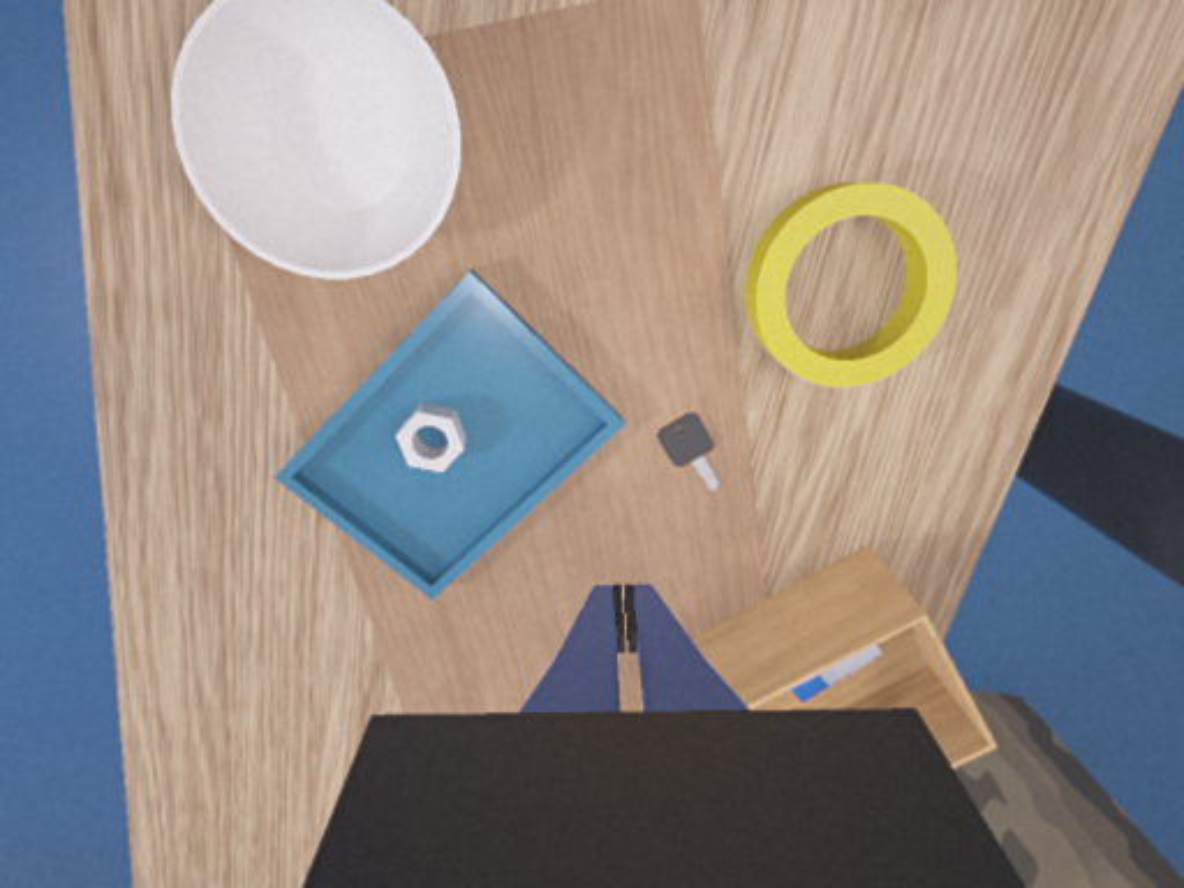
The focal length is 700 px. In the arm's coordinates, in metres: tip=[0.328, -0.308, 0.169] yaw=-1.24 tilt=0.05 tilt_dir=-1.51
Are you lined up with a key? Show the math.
Key: pixel (687, 445)
Spot straight below the gripper: (582, 356)
Gap right in the picture: about 0.061 m
Gap up in the picture: about -0.055 m
Picture right, in the arm's axes = (cos(yaw), sin(yaw)) = (cos(-1.24), sin(-1.24)) = (0.325, -0.946)
Picture up, in the arm's axes = (-sin(yaw), cos(yaw)) = (0.946, 0.325)
Move = gap right * picture right + gap up * picture up = 0.061 * (0.325, -0.946) + (-0.055) * (0.946, 0.325) = (-0.032, -0.076) m
Goal = tip + move = (0.328, -0.308) + (-0.032, -0.076) = (0.296, -0.384) m
Length of the move = sqrt((-0.032)^2 + (-0.076)^2) = 0.082 m
Lined up (within 0.02 m)? 0.082 >= 0.02, so no
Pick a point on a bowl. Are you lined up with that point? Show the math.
Bowl: pixel (317, 130)
Spot straight below the gripper: (582, 356)
Gap right in the picture: about -0.128 m
Gap up in the picture: about 0.117 m
Picture right, in the arm's axes = (cos(yaw), sin(yaw)) = (cos(-1.24), sin(-1.24)) = (0.325, -0.946)
Picture up, in the arm's axes = (-sin(yaw), cos(yaw)) = (0.946, 0.325)
Move = gap right * picture right + gap up * picture up = -0.128 * (0.325, -0.946) + 0.117 * (0.946, 0.325) = (0.069, 0.159) m
Goal = tip + move = (0.328, -0.308) + (0.069, 0.159) = (0.397, -0.149) m
Length of the move = sqrt(0.069^2 + 0.159^2) = 0.173 m
Lined up (within 0.02 m)? 0.173 >= 0.02, so no
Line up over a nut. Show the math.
Nut: pixel (424, 452)
Spot straight below the gripper: (582, 356)
Gap right in the picture: about -0.092 m
Gap up in the picture: about -0.051 m
Picture right, in the arm's axes = (cos(yaw), sin(yaw)) = (cos(-1.24), sin(-1.24)) = (0.325, -0.946)
Picture up, in the arm's axes = (-sin(yaw), cos(yaw)) = (0.946, 0.325)
Move = gap right * picture right + gap up * picture up = -0.092 * (0.325, -0.946) + (-0.051) * (0.946, 0.325) = (-0.078, 0.070) m
Goal = tip + move = (0.328, -0.308) + (-0.078, 0.070) = (0.250, -0.238) m
Length of the move = sqrt((-0.078)^2 + 0.070^2) = 0.105 m
Lined up already (within 0.02 m)? 0.105 >= 0.02, so no
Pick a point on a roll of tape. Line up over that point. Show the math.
Roll of tape: pixel (905, 320)
Spot straight below the gripper: (582, 356)
Gap right in the picture: about 0.176 m
Gap up in the picture: about 0.020 m
Picture right, in the arm's axes = (cos(yaw), sin(yaw)) = (cos(-1.24), sin(-1.24)) = (0.325, -0.946)
Picture up, in the arm's axes = (-sin(yaw), cos(yaw)) = (0.946, 0.325)
Move = gap right * picture right + gap up * picture up = 0.176 * (0.325, -0.946) + 0.020 * (0.946, 0.325) = (0.076, -0.160) m
Goal = tip + move = (0.328, -0.308) + (0.076, -0.160) = (0.404, -0.468) m
Length of the move = sqrt(0.076^2 + (-0.160)^2) = 0.177 m
Lined up already (within 0.02 m)? 0.177 >= 0.02, so no
